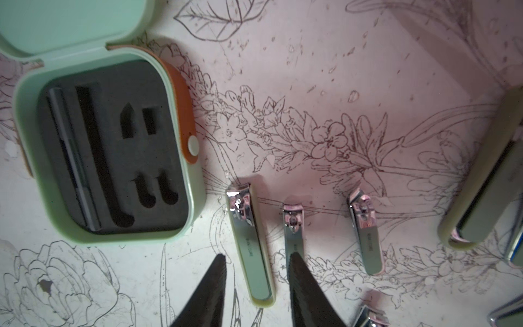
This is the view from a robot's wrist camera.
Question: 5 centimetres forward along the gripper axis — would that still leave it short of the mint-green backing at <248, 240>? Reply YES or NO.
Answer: NO

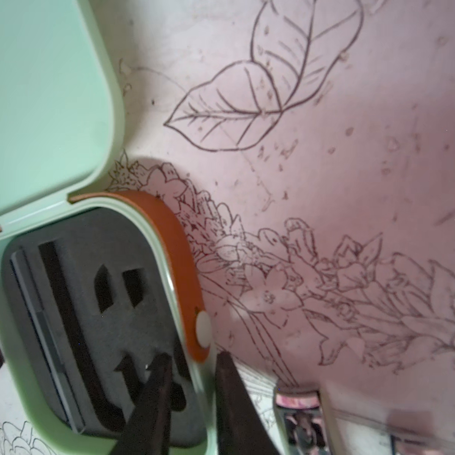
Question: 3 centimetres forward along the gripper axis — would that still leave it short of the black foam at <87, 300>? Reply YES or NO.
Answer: NO

